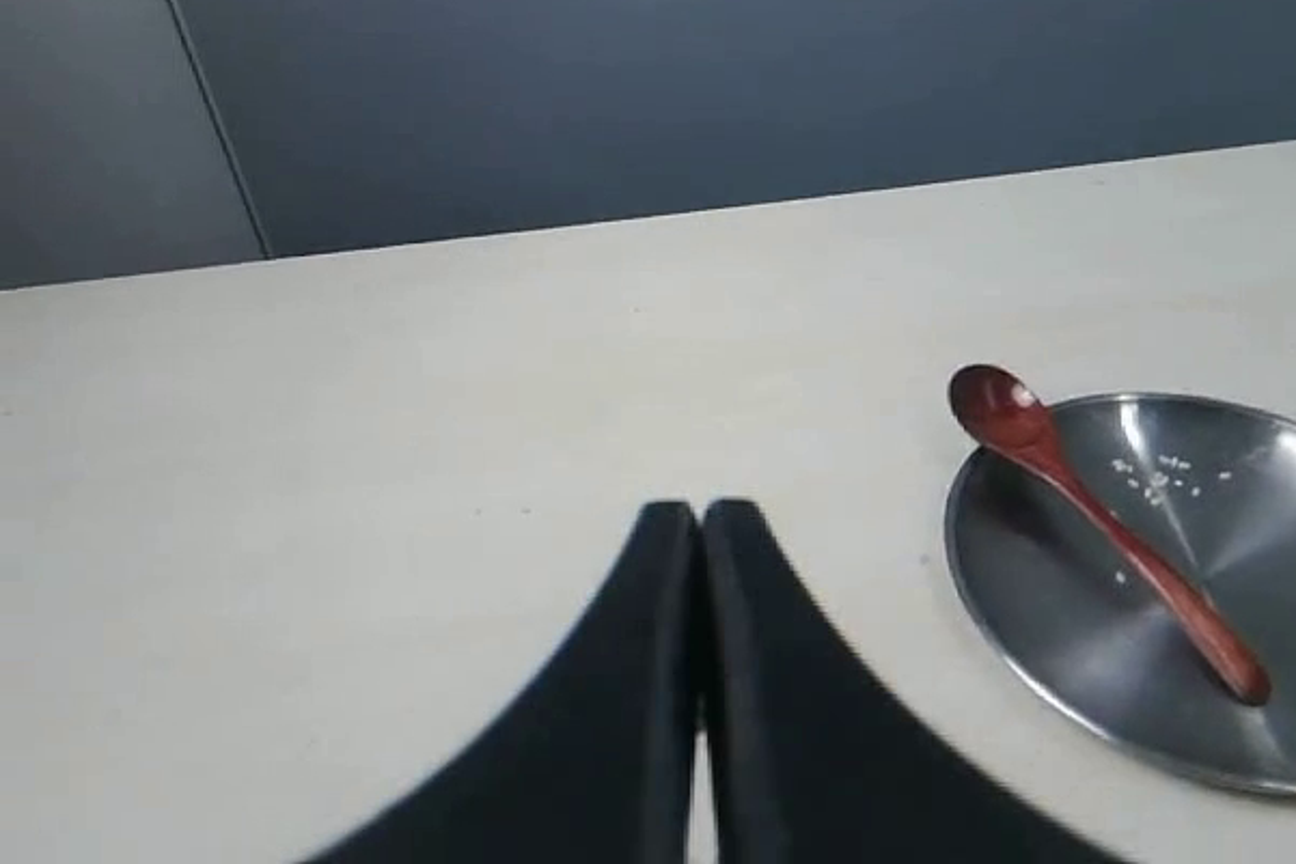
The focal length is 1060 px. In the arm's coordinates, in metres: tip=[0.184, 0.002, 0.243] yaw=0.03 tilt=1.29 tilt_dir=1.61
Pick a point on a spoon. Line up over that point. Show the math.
Spoon: at (1003, 416)
Spot straight below the gripper: below the image
Error right in the image ≈ 0.131 m
Error up in the image ≈ 0.276 m
Image right, in the arm's axes = (cos(yaw), sin(yaw)) = (cos(0.03), sin(0.03)) = (1.000, 0.030)
Image up, in the arm's axes = (-sin(yaw), cos(yaw)) = (-0.030, 1.000)
Move = error right × image right + error up × image up = 0.131 × (1.000, 0.030) + 0.276 × (-0.030, 1.000) = (0.123, 0.280) m
Goal = tip + move = (0.184, 0.002) + (0.123, 0.280) = (0.307, 0.282) m
Distance to move = √(0.123² + 0.280²) = 0.306 m
Already lined up (within 0.02 m)? 0.306 ≥ 0.02, so no
